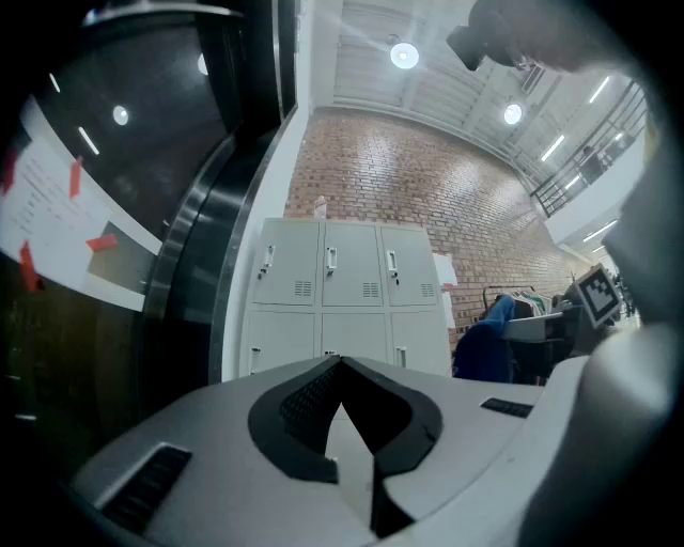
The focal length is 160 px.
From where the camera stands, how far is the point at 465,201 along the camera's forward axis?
1652 mm

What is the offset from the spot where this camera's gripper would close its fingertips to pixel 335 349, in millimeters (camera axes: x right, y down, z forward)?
(-34, 240, 478)

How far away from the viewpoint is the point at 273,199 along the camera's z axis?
970mm

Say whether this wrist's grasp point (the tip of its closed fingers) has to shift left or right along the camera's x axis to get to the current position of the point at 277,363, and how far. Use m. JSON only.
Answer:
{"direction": "left", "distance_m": 0.253}

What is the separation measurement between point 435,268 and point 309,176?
1436 millimetres

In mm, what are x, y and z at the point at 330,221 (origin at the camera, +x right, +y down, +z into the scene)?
(-55, -266, 794)

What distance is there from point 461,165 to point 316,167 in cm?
239.4

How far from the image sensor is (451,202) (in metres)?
1.59

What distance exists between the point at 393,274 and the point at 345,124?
2702mm

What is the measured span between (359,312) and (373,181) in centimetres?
146.1

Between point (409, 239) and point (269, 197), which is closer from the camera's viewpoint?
point (409, 239)

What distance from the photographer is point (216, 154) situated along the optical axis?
0.57 meters

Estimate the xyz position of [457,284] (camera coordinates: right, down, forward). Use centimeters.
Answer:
(100.5, 9.3, 122.1)

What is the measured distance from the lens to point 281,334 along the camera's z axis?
58.6 centimetres

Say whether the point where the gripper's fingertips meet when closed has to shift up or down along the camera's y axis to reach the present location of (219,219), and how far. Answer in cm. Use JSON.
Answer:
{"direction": "up", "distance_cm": 27.0}

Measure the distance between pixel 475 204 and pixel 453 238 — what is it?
90.0 centimetres

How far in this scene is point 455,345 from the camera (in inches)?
40.76

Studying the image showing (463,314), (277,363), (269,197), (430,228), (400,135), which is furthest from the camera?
(400,135)

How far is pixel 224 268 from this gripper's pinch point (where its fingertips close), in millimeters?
554

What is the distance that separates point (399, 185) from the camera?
1563 millimetres

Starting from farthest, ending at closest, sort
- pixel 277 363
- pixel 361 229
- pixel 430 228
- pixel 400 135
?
pixel 400 135, pixel 430 228, pixel 361 229, pixel 277 363

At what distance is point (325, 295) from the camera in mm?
661

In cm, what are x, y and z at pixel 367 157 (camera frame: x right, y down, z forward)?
(30.6, -141.0, 169.2)

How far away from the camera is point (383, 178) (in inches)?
61.84

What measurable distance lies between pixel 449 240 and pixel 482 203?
1.18 metres

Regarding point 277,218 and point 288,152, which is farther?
point 288,152

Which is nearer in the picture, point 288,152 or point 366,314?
point 366,314
